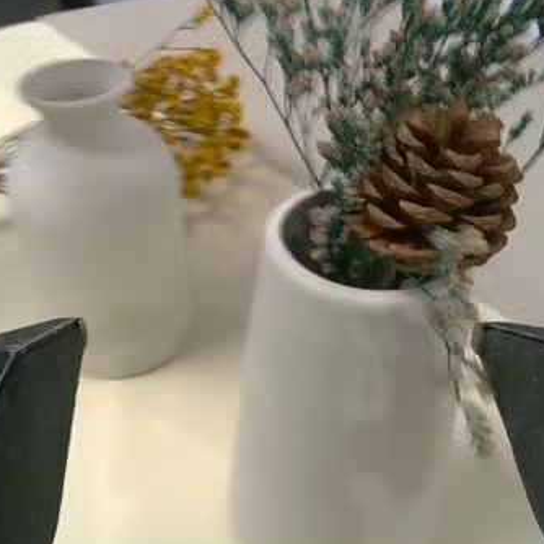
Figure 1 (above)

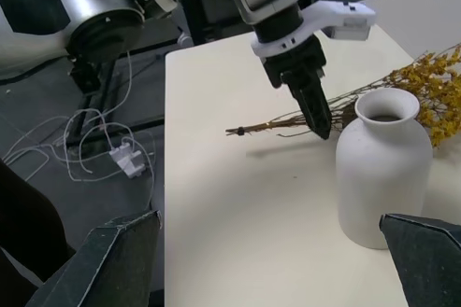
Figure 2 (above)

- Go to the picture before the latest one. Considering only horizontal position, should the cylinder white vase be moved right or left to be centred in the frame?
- right
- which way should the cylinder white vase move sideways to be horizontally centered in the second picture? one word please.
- left
